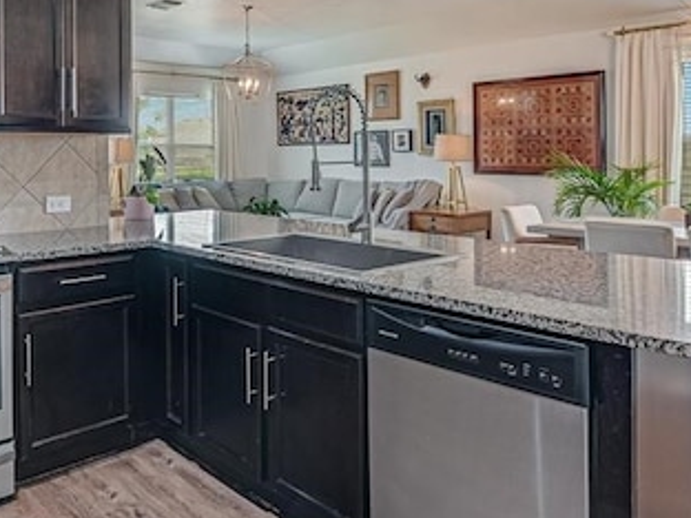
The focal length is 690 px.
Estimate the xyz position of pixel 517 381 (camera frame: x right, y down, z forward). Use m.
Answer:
(0.39, 0.27, 1.75)

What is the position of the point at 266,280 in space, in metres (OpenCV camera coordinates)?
(-0.28, 0.06, 2.41)

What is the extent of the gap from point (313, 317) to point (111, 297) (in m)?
1.02

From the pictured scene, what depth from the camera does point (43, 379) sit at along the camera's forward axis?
104 inches

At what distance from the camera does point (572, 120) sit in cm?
654

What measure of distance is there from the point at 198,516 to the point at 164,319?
79 centimetres

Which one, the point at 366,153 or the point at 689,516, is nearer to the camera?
the point at 689,516

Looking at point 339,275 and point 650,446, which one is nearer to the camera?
point 650,446

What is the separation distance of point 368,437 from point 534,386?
61 cm

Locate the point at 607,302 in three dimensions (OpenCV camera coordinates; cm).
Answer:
(63, 9, 184)

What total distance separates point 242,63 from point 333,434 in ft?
13.8

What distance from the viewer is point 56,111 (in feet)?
9.08

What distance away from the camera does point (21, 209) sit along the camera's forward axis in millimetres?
3009

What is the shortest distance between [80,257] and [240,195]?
19.7 feet

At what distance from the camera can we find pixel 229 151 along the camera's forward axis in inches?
354

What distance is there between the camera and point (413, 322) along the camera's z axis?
1.96 m

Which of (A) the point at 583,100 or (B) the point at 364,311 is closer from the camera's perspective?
(B) the point at 364,311

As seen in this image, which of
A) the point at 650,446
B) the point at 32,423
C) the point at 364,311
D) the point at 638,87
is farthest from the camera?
the point at 638,87

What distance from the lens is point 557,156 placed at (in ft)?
21.6

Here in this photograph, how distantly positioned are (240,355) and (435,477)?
35.4 inches

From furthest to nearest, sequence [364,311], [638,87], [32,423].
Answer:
[638,87] > [32,423] > [364,311]

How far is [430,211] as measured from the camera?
720 centimetres

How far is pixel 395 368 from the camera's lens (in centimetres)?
203
